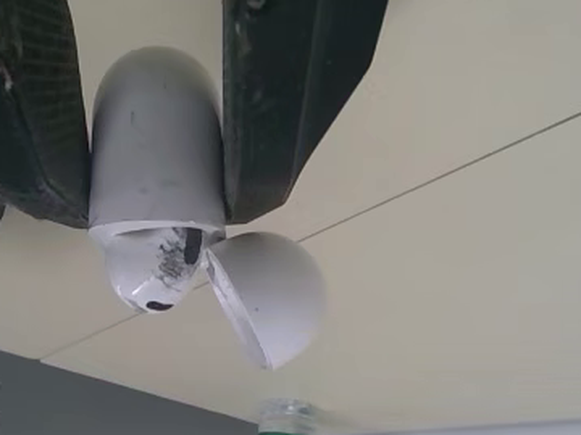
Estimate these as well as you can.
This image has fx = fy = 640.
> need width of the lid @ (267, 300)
1.5 centimeters
